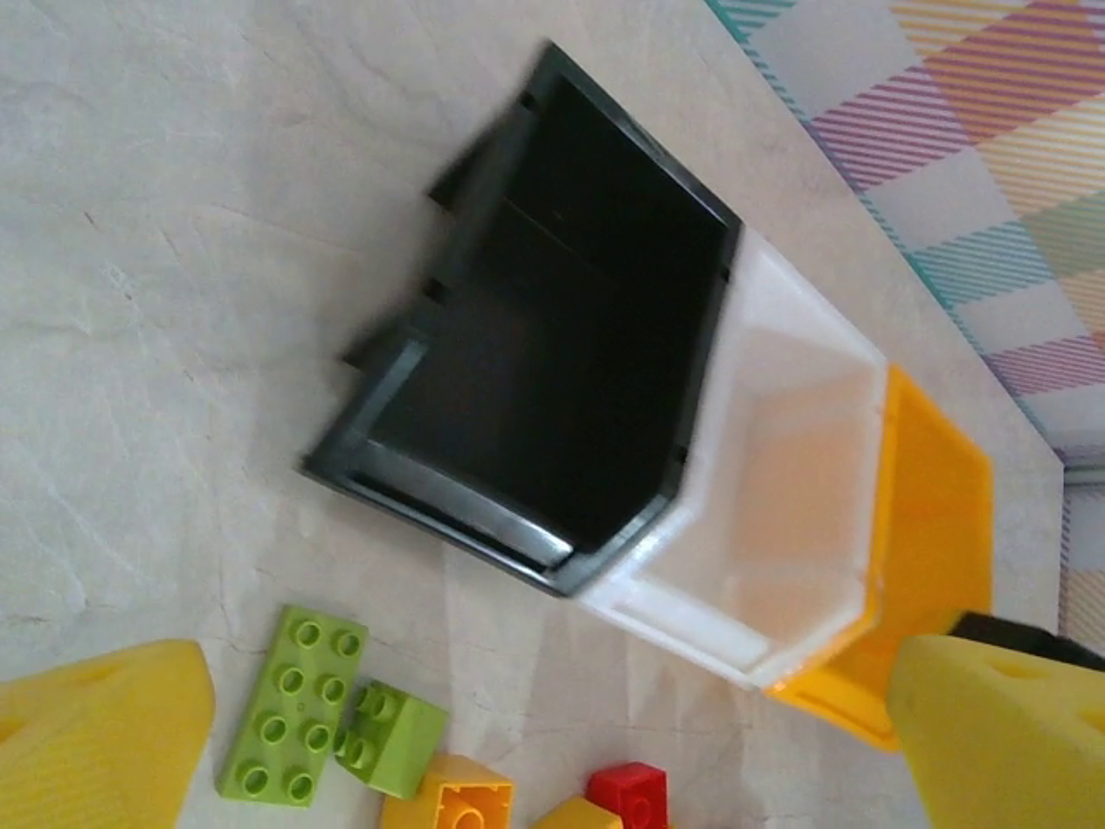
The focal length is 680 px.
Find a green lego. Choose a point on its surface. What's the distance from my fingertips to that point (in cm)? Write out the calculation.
Where the fingertips would meet: pixel (548, 673), depth ≈ 9.3 cm
Green lego: pixel (301, 689), depth ≈ 23.4 cm
Forward = object depth − fingertip depth = 23.4 − 9.3 = 14.1 cm
Right of the fingertips ≈ -8.5 cm
Down from the fingertips ≈ 6.0 cm
Total distance = √(forward² + right² + down²) = √(14.1² + (-8.5)² + 6.0²) = 17.5 cm
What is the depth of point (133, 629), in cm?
21.8
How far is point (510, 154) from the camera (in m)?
0.228
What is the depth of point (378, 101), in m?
0.297
